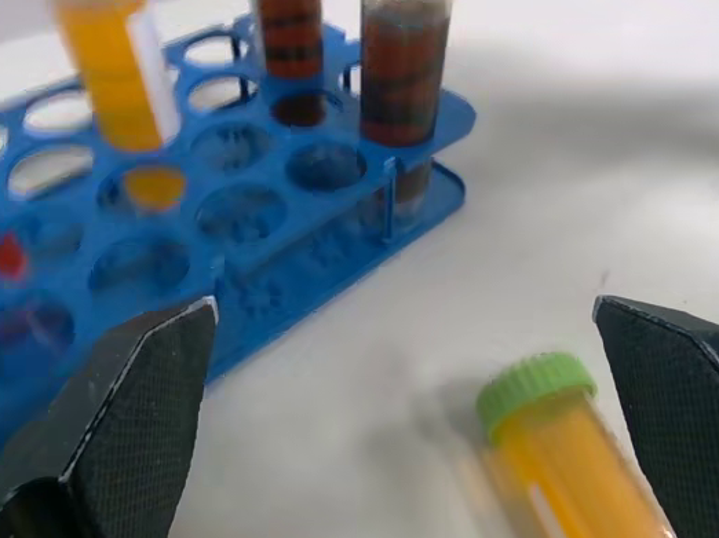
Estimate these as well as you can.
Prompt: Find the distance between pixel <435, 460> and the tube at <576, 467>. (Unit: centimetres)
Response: 3.9

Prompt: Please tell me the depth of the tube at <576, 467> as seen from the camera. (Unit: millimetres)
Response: 150

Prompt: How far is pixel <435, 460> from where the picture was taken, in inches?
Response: 6.4

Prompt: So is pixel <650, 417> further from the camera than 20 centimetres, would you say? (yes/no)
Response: no

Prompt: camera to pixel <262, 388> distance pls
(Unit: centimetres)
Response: 18.1

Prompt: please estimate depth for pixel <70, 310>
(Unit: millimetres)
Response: 154

